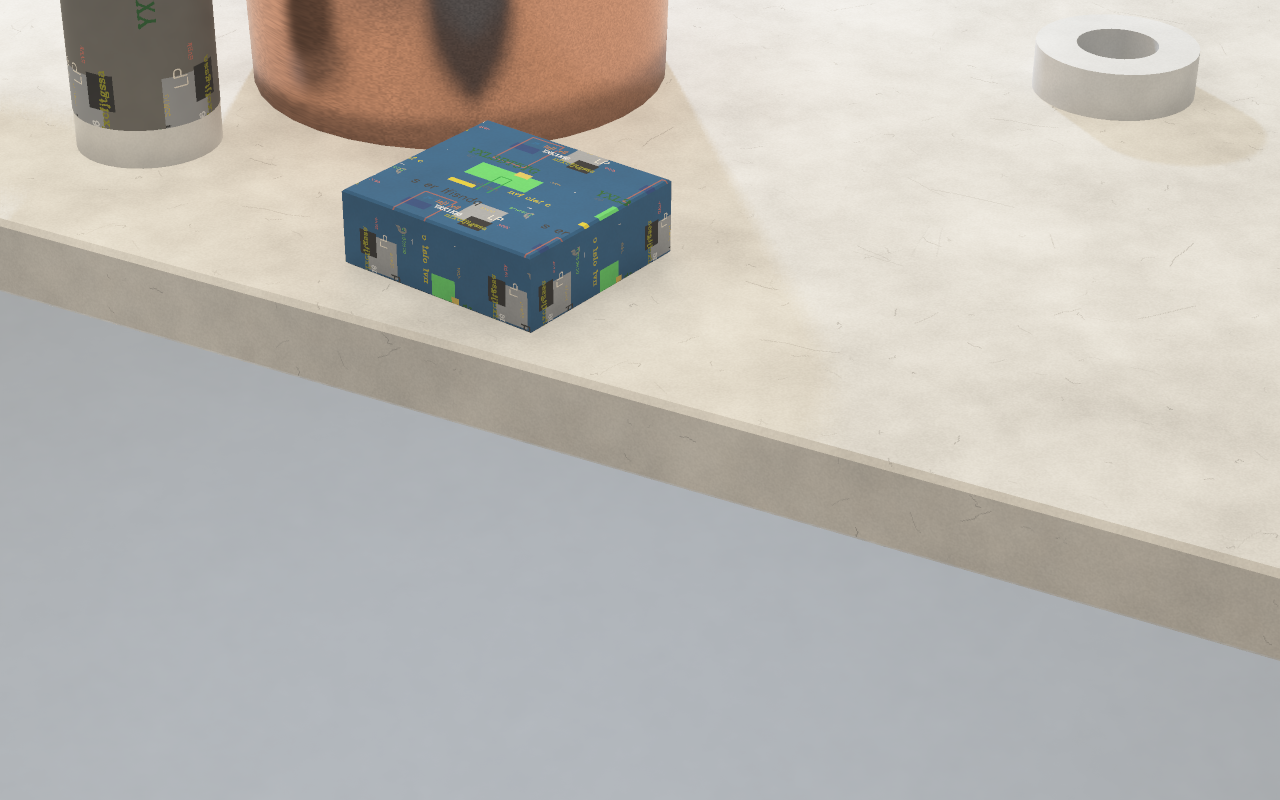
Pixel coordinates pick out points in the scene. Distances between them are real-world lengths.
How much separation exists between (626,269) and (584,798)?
42.97 inches

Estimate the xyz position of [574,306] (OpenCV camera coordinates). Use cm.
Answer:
(-2.2, -3.1, 81.1)

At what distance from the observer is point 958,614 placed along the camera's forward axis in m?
2.079

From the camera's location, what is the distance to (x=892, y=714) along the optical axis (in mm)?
1958

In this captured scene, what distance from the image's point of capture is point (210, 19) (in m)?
0.900

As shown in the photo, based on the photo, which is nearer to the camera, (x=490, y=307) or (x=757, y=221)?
(x=490, y=307)

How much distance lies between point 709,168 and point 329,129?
146mm

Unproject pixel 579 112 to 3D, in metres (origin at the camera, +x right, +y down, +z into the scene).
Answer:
(-0.023, -0.108, 0.931)

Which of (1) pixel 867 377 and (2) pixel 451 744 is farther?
(2) pixel 451 744

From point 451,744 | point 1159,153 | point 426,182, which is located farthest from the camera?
point 451,744

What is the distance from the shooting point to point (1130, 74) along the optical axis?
941 mm

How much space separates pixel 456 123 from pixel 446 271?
0.401 feet

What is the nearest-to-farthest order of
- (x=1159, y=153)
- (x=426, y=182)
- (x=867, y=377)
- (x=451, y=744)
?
(x=867, y=377)
(x=426, y=182)
(x=1159, y=153)
(x=451, y=744)

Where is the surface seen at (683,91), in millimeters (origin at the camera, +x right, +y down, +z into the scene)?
(17, -121, 972)

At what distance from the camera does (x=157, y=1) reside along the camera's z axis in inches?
34.45

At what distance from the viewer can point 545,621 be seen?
6.774ft

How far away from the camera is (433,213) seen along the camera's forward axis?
0.810 m

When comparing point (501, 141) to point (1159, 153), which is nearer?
point (501, 141)

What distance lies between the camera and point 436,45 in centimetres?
90.0

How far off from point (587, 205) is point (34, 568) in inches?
55.87

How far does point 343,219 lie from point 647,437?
0.140m

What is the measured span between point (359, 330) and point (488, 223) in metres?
0.055

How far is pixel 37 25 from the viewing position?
40.41 inches
